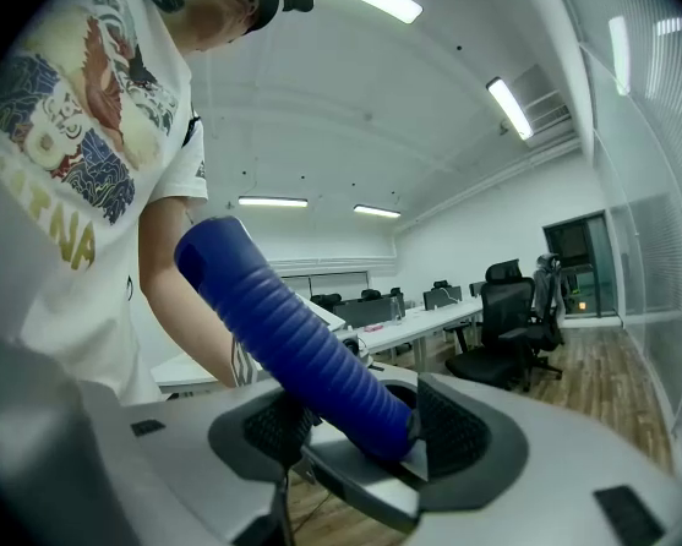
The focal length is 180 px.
How far away does pixel 350,268 sit from the point where this was shot? Measure in metres. Number only. -> 5.12
does pixel 269,220 sit further than 2 m away from the lens -> Yes
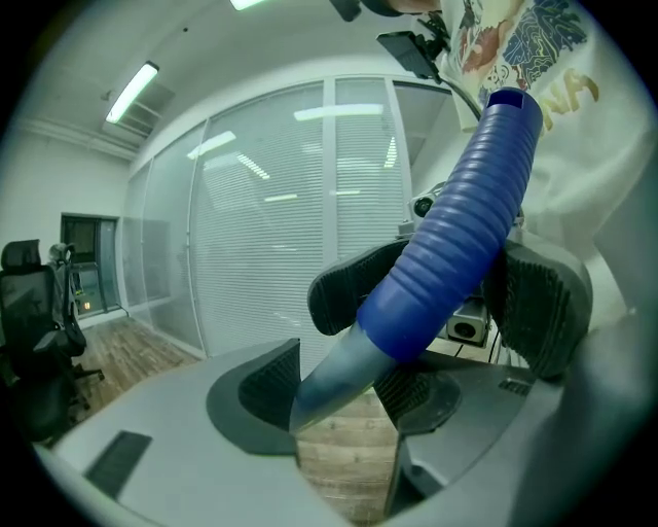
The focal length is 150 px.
How far away does pixel 203,197 sit from the point where this was shot? Measure in metres. Number only. -> 1.00
does pixel 244,303 sit further than 0.4 m away from the lens -> Yes
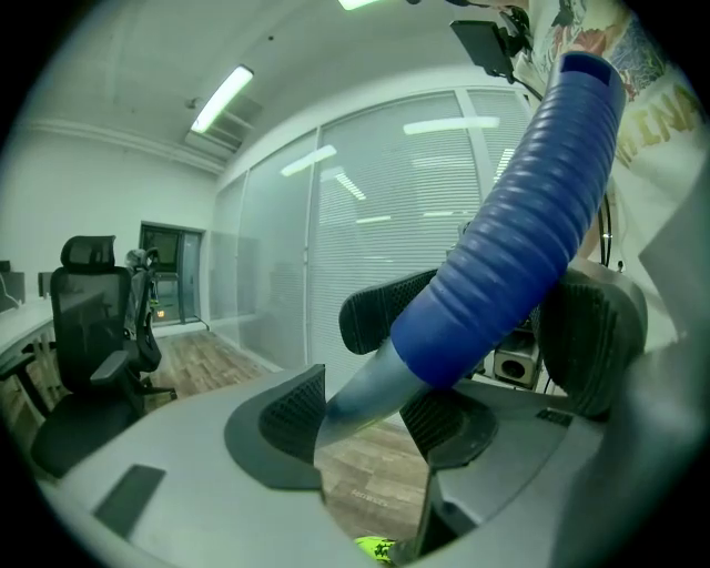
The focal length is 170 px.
How far away does pixel 401,259 sit from the point where this was shot? Measure in metres. Number only. -> 0.95
does pixel 263,194 sit further than 0.6 m away from the lens -> Yes
